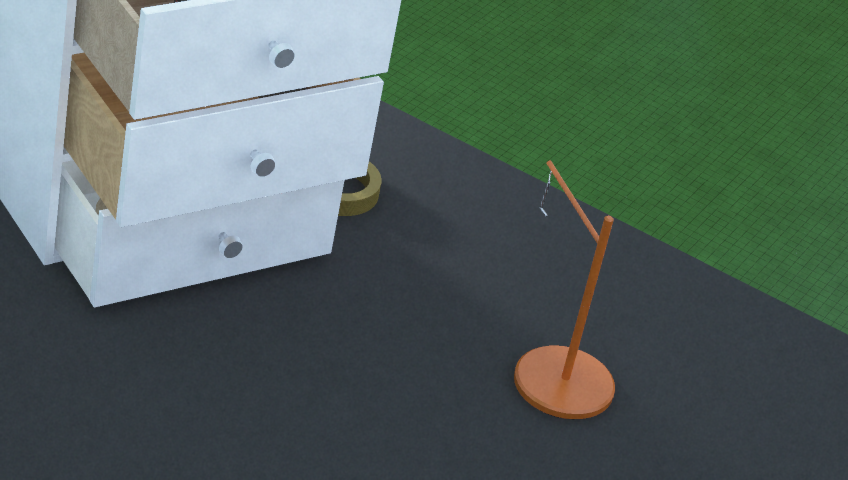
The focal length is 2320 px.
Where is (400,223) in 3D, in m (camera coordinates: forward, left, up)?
(2.893, 0.029, 0.021)

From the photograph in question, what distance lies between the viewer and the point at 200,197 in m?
2.570

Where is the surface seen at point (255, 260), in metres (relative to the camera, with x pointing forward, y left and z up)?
(2.740, 0.199, -0.024)

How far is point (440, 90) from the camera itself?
4789mm

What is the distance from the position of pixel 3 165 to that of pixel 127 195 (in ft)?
1.029

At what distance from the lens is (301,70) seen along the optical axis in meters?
2.526

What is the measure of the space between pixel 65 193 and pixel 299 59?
1.126 ft

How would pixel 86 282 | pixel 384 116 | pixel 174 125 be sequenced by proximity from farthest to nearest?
1. pixel 384 116
2. pixel 86 282
3. pixel 174 125

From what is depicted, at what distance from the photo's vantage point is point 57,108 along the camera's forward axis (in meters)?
2.579

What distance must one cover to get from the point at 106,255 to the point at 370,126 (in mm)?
332

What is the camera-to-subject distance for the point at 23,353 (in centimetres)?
258.7

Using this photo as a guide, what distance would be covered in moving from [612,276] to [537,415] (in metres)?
0.296

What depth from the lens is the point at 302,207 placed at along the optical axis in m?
2.726

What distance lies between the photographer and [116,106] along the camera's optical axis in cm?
269.3

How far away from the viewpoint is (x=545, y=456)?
2.598 m

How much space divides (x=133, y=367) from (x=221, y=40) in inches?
15.88

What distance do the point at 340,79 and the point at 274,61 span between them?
4.98 inches

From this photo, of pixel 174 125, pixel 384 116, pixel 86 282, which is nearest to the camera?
pixel 174 125

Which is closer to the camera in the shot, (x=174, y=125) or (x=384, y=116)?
(x=174, y=125)

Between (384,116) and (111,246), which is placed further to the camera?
(384,116)

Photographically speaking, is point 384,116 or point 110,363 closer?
point 110,363

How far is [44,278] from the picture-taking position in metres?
2.695

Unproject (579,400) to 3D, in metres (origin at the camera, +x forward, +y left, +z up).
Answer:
(2.662, -0.178, -0.184)
